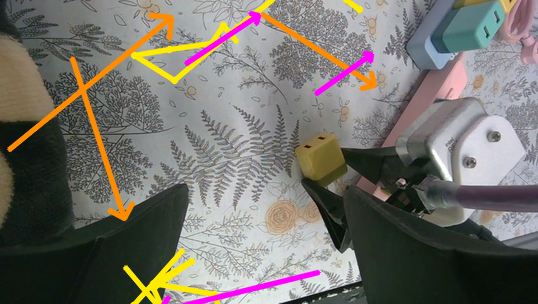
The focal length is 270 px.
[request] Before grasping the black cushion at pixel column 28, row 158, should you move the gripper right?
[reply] no
